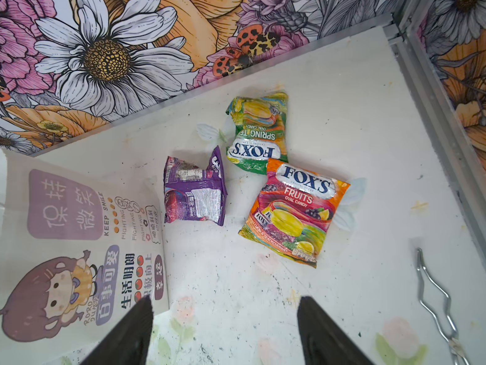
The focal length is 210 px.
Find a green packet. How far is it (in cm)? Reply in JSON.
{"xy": [259, 116], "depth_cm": 36.6}
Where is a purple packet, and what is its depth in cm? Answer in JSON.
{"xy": [194, 187], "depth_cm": 38.5}
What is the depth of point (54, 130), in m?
0.58
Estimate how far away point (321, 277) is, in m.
0.33
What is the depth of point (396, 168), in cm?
33.3
